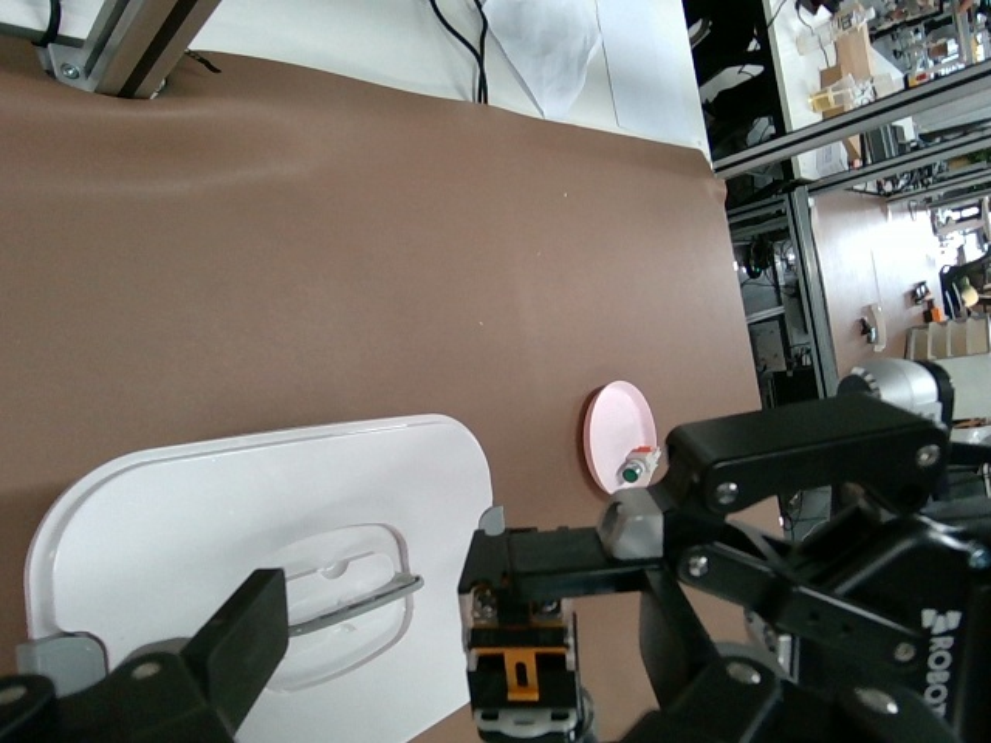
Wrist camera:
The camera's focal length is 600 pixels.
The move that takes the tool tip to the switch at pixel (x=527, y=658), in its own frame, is 0.7 in right, 0.4 in down and 0.3 in back.
